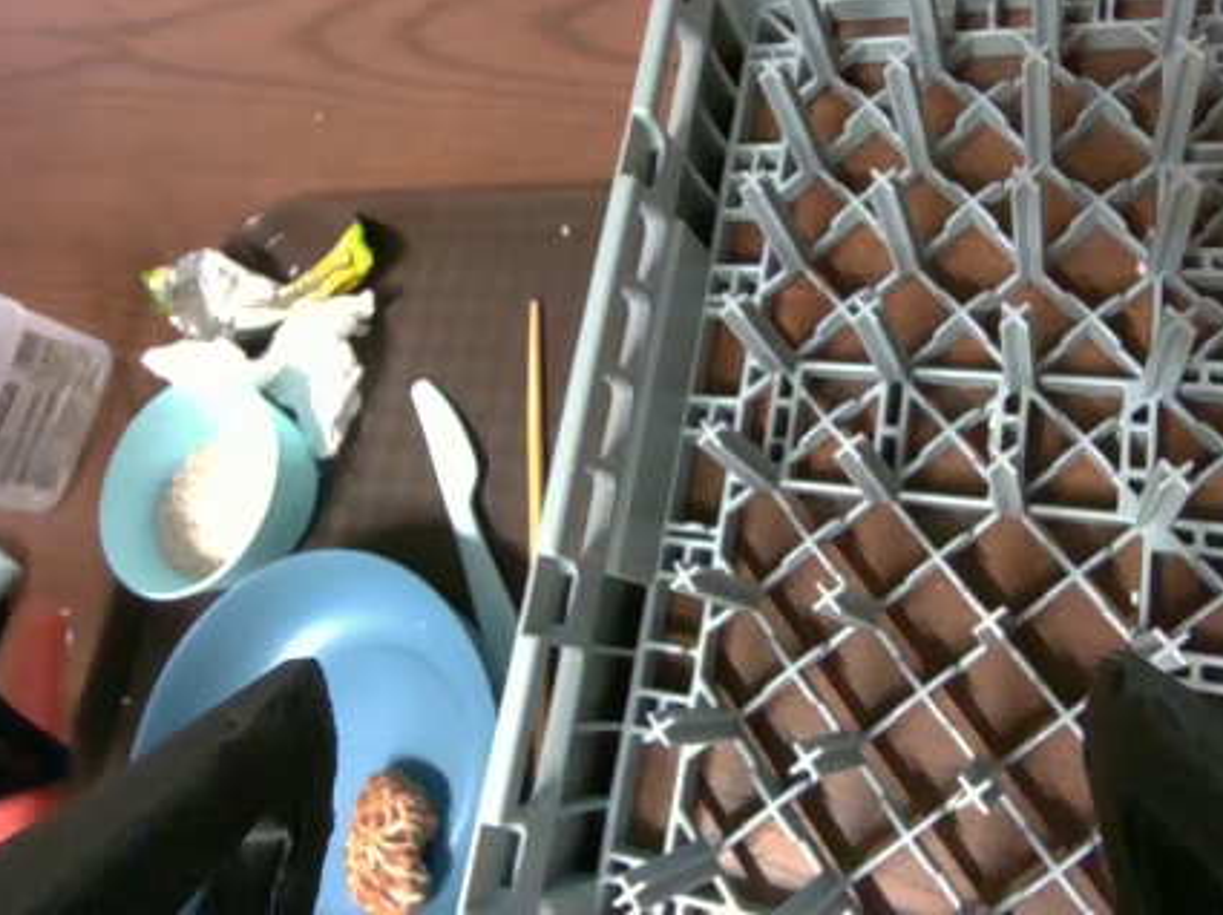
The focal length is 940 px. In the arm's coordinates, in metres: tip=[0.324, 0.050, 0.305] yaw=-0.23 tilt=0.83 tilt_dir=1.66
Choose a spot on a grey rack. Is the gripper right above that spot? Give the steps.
Grey rack: pixel (1112, 335)
Where the gripper would land: (972, 732)
Offset right in the image ≈ 0.070 m
Offset up in the image ≈ 0.155 m
Image right, in the arm's axes = (cos(yaw), sin(yaw)) = (cos(-0.23), sin(-0.23)) = (0.974, -0.228)
Image up, in the arm's axes = (-sin(yaw), cos(yaw)) = (0.228, 0.974)
Move = offset right · image right + offset up · image up = 0.070 · (0.974, -0.228) + 0.155 · (0.228, 0.974) = (0.104, 0.135) m
Goal = tip + move = (0.324, 0.050) + (0.104, 0.135) = (0.428, 0.185) m
Distance to move = √(0.104² + 0.135²) = 0.170 m
Lined up (within 0.02 m)? 0.170 ≥ 0.02, so no
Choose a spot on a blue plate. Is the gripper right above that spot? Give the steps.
Blue plate: pixel (338, 608)
Where the gripper would land: (972, 732)
Offset right in the image ≈ -0.296 m
Offset up in the image ≈ 0.055 m
Image right, in the arm's axes = (cos(yaw), sin(yaw)) = (cos(-0.23), sin(-0.23)) = (0.974, -0.228)
Image up, in the arm's axes = (-sin(yaw), cos(yaw)) = (0.228, 0.974)
Move = offset right · image right + offset up · image up = -0.296 · (0.974, -0.228) + 0.055 · (0.228, 0.974) = (-0.276, 0.121) m
Goal = tip + move = (0.324, 0.050) + (-0.276, 0.121) = (0.048, 0.171) m
Distance to move = √((-0.276)² + 0.121²) = 0.301 m
Lined up (within 0.02 m)? 0.301 ≥ 0.02, so no
